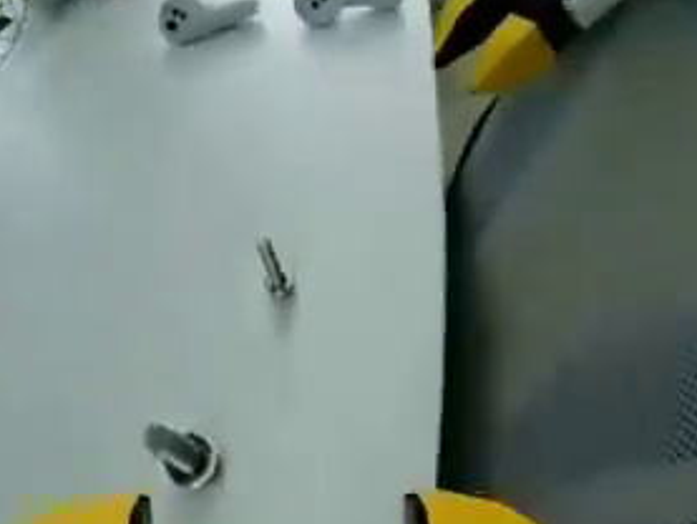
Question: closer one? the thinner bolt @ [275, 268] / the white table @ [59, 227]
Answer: The thinner bolt

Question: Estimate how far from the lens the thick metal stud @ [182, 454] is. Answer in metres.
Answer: 0.300 m

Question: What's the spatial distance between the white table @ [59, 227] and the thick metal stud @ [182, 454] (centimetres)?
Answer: 30.0 cm

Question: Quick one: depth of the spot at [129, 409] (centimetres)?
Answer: 36.0 cm

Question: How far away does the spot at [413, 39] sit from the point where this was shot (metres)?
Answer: 0.579 m

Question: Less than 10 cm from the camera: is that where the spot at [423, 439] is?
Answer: No

